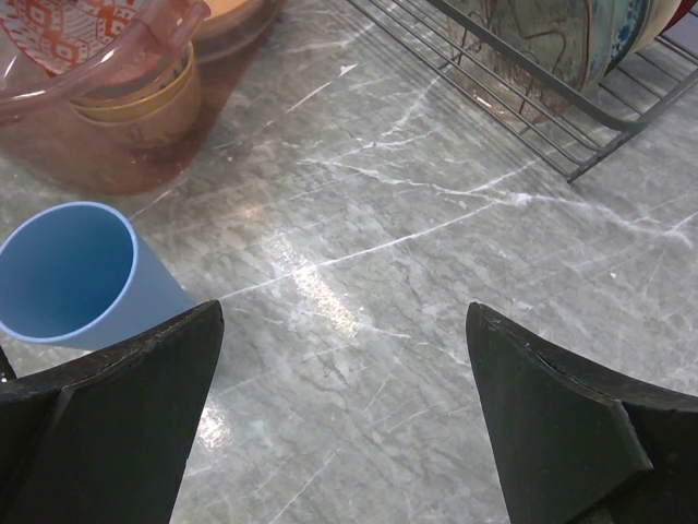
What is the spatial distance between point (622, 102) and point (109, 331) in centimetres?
49.0

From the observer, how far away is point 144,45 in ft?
0.911

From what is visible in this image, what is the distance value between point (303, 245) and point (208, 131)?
16.6cm

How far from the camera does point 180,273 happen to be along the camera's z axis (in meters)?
0.380

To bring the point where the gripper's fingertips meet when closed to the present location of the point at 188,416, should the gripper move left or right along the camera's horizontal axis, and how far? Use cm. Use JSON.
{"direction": "left", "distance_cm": 4.2}

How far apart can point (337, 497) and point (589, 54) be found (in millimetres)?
394

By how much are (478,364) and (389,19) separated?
1.557ft

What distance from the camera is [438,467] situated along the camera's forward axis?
31.3cm

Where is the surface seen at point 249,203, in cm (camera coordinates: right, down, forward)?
(-10.2, -5.3, 40.5)

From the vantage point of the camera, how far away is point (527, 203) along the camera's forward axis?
39.5 cm

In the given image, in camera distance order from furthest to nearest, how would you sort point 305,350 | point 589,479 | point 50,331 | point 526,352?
point 305,350 > point 50,331 > point 526,352 > point 589,479

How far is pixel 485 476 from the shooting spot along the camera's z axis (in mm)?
310

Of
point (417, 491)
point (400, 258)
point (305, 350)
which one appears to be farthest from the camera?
point (400, 258)

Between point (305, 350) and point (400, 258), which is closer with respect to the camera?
point (305, 350)

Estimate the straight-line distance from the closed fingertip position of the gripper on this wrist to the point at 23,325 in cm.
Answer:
20.8

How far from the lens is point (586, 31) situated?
338mm

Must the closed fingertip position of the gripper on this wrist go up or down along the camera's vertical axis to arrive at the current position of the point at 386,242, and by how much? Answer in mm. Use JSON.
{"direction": "up", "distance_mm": 34}

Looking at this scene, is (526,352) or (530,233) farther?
(530,233)

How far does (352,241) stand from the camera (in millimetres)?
386

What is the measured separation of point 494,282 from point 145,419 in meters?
0.318

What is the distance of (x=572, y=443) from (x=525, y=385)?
22 millimetres

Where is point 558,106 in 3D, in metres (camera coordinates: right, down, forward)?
(0.186, -0.141, 0.392)

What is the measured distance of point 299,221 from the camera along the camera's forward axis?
396 mm

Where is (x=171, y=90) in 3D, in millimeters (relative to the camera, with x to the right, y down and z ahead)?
(-156, -143, 359)

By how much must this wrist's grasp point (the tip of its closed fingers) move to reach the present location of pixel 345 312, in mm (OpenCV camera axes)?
(-5, 26, 212)

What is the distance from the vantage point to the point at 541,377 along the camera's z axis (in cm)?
8.8

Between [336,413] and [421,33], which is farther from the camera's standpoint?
[421,33]
